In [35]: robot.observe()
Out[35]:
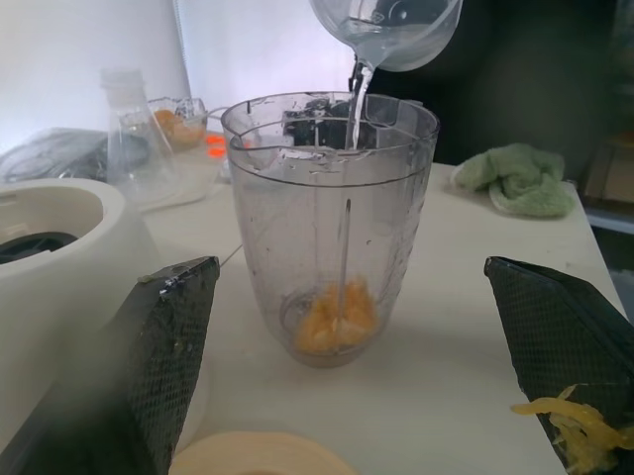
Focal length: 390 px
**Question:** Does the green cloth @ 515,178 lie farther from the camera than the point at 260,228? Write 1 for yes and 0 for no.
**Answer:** 1

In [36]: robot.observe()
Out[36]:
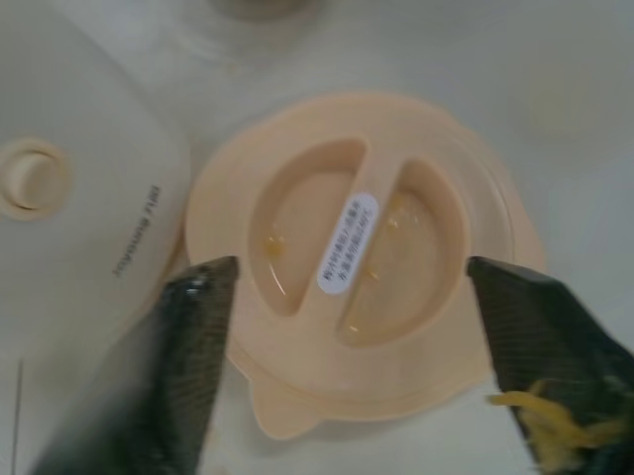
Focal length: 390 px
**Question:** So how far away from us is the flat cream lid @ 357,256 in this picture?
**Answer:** 14.2cm

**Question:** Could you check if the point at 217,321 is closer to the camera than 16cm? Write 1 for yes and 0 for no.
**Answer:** 1

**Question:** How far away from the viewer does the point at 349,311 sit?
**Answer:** 14.5cm

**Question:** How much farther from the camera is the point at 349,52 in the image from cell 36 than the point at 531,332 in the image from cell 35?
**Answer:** 11.4cm

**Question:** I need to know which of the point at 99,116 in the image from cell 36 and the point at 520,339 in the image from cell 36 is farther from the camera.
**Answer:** The point at 99,116 in the image from cell 36

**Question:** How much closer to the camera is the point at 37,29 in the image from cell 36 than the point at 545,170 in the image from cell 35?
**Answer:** 38.9cm

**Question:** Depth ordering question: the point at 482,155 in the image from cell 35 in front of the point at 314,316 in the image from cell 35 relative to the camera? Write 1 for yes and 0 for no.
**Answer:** 0

